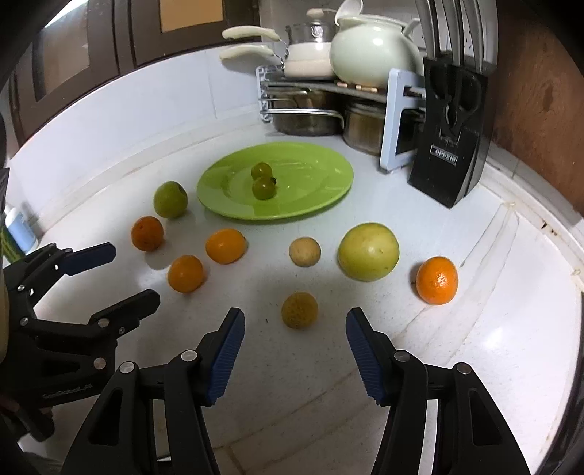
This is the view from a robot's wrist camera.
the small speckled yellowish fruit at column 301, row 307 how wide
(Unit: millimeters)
26 mm
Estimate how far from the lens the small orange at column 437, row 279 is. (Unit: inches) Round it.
6 in
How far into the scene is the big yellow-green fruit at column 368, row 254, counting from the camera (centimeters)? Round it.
16 cm
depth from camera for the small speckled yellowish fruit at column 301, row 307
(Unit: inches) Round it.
6 in
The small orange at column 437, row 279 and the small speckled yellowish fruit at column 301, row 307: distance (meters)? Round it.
0.11 m
